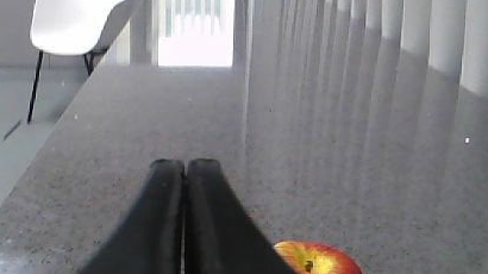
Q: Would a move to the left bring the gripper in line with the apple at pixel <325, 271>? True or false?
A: false
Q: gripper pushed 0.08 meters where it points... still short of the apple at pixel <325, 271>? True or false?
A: true
